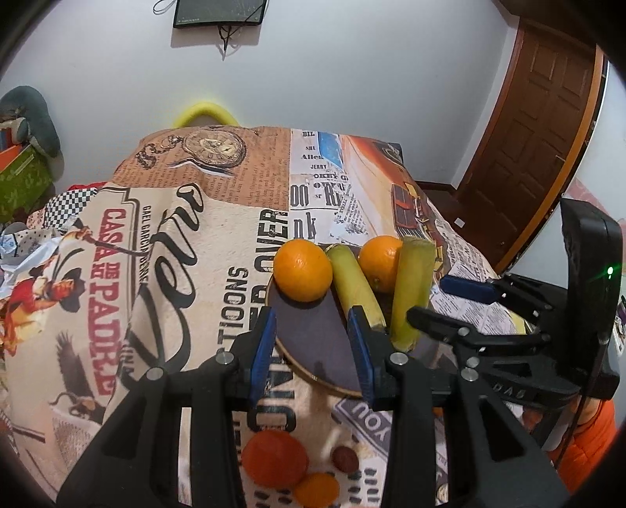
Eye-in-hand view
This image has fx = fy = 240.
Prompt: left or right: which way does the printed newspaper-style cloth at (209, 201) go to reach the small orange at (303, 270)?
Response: right

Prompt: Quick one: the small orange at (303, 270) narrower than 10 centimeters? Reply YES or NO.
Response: YES

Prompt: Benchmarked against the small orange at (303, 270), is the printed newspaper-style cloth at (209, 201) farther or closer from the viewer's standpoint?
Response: farther

